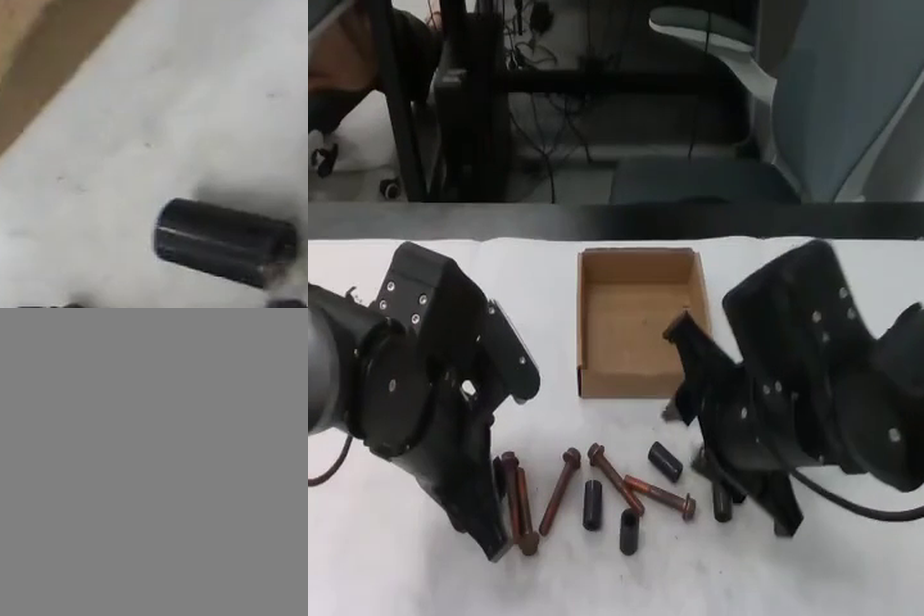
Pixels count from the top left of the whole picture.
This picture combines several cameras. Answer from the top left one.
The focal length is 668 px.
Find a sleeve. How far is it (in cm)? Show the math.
Location: (225, 243)
Edge pixels: (157, 222), (292, 260)
Size in pixels = √((292 − 157)² + (260 − 222)²) = 140 px
Real size ≈ 3.6 cm
Distance = focal length × real size ÷ size in pixels = 668 × 3.6 ÷ 140 = 17.2 cm
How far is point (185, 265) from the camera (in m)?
0.18
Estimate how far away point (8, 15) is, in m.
0.22
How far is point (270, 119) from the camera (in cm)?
17.1
